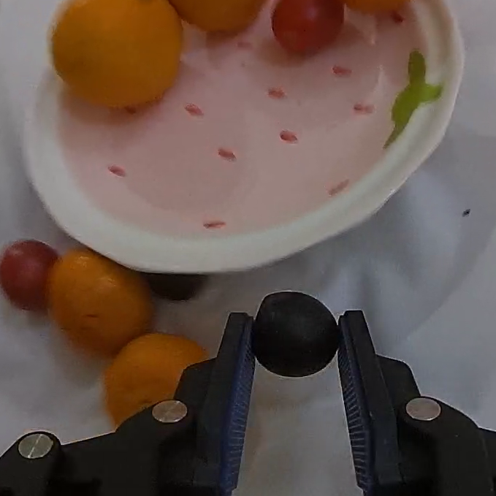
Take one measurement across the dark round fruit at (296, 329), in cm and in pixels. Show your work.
Real size ≈ 2.3 cm
Endpoints: (296, 292), (296, 377)
Size in the image = 377 − 292 = 85 px
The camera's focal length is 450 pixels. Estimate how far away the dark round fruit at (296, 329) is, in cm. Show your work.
Depth = focal length × real size / size in the image = 450 × 2.3 / 85 = 12.2 cm
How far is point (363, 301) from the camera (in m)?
0.16
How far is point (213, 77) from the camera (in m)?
0.21
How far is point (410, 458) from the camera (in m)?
0.07
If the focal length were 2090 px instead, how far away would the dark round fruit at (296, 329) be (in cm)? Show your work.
Depth = focal length × real size / size in the image = 2090 × 2.3 / 85 = 56.6 cm
